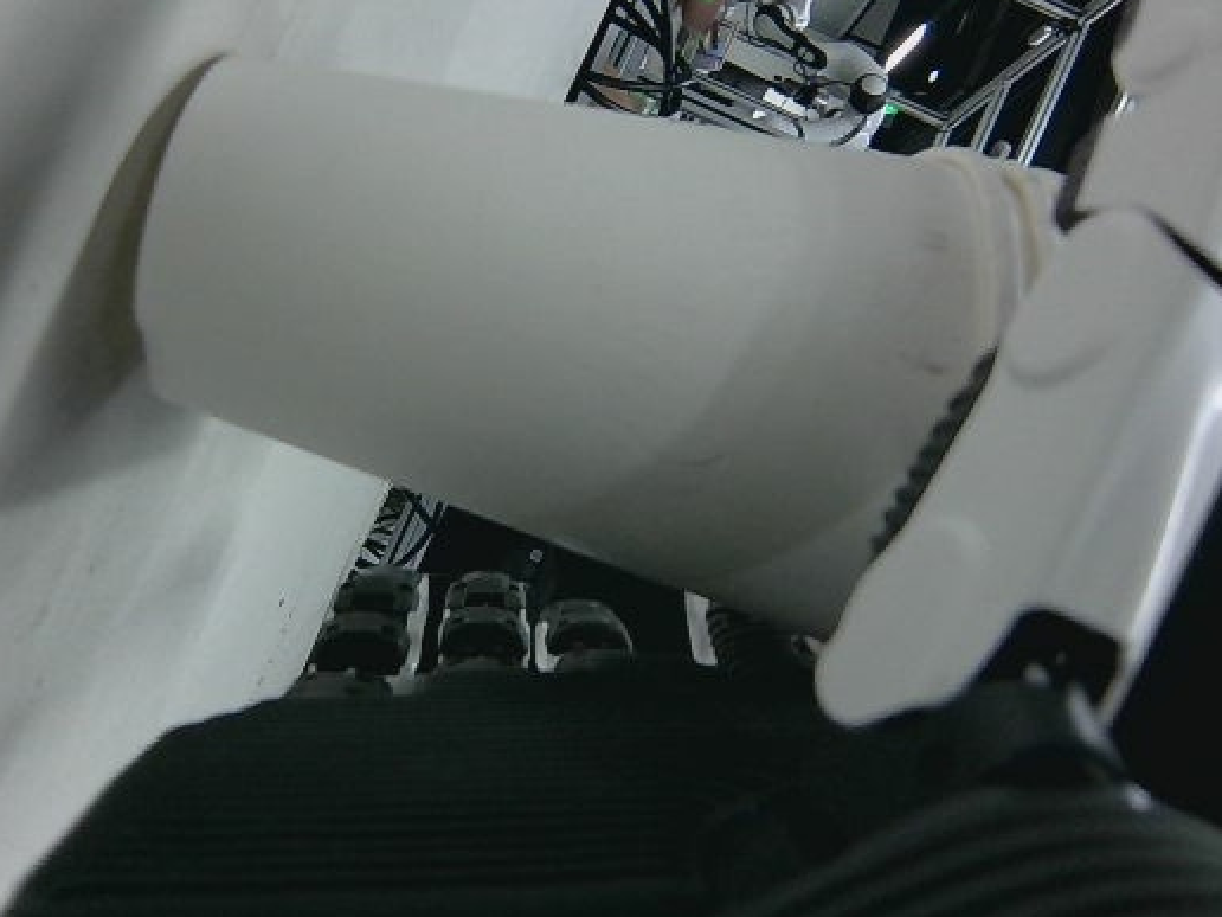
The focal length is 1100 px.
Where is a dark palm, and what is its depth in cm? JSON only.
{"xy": [531, 821], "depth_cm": 8.0}
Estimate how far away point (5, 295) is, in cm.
13.0
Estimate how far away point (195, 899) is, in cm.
7.4
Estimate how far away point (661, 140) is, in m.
0.138
